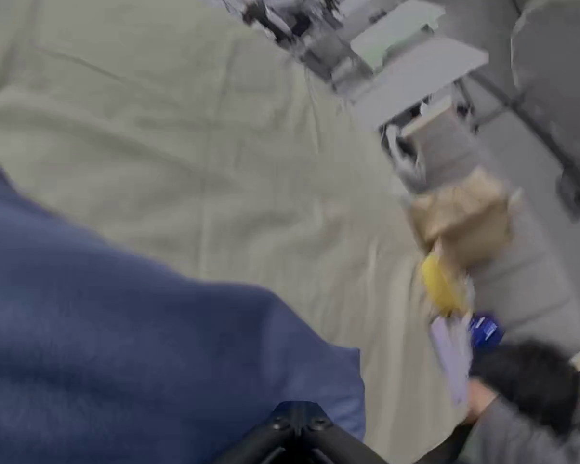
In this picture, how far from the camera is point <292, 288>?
8.4 inches

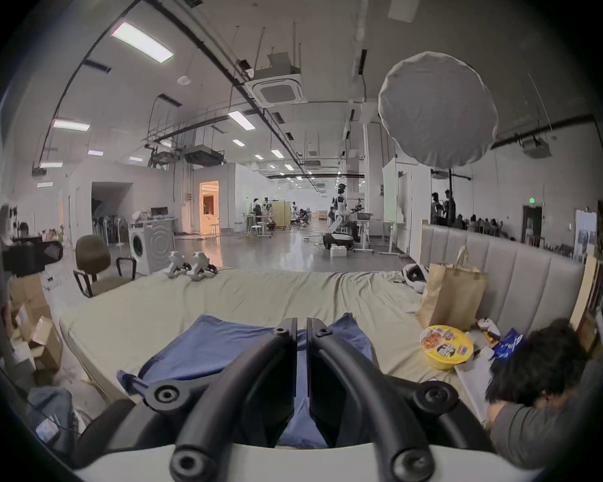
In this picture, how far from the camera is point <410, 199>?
128.2 inches

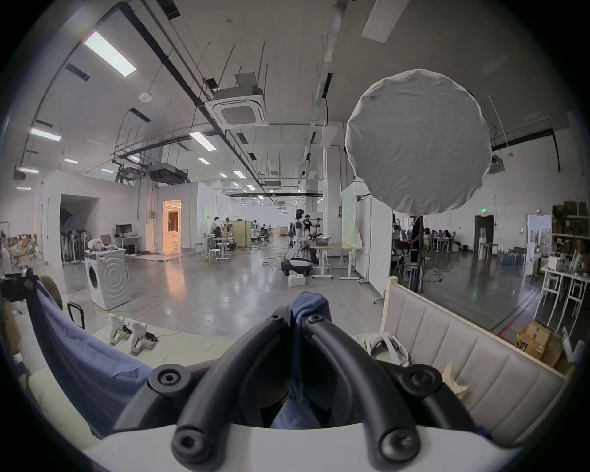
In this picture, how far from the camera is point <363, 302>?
98.6 inches

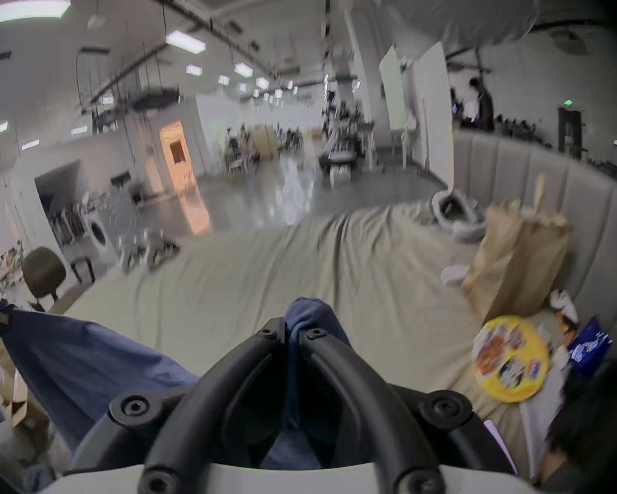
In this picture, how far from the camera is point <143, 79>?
158.2 inches

